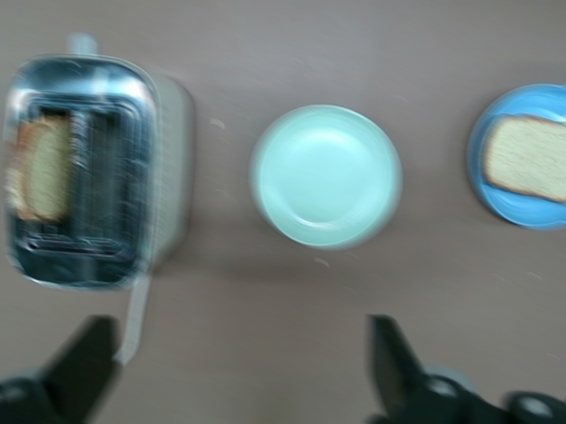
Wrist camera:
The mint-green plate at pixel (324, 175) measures 20 cm across.
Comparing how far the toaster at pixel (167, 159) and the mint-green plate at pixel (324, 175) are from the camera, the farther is the mint-green plate.
